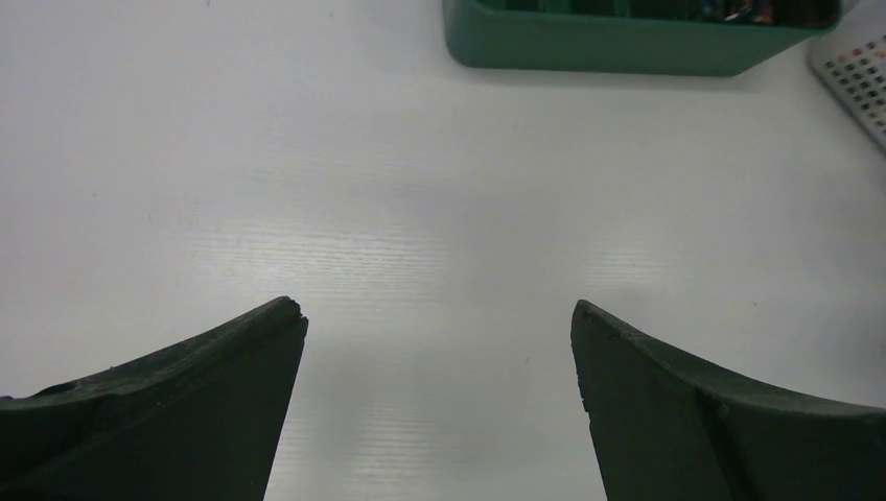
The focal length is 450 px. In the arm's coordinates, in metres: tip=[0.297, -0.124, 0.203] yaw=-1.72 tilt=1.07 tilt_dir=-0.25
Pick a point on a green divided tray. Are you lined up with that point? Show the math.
Green divided tray: pixel (570, 36)
Where the gripper would land if lowered vertically: (395, 321)
Gap right in the image ~ 0.114 m
Gap up in the image ~ 0.203 m
Image right, in the arm's axes = (cos(yaw), sin(yaw)) = (cos(-1.72), sin(-1.72)) = (-0.149, -0.989)
Image up, in the arm's axes = (-sin(yaw), cos(yaw)) = (0.989, -0.149)
Move = gap right * image right + gap up * image up = 0.114 * (-0.149, -0.989) + 0.203 * (0.989, -0.149) = (0.184, -0.143) m
Goal = tip + move = (0.297, -0.124) + (0.184, -0.143) = (0.481, -0.267) m
Length of the move = sqrt(0.184**2 + (-0.143)**2) = 0.233 m
Lined up (within 0.02 m)? 0.233 >= 0.02, so no
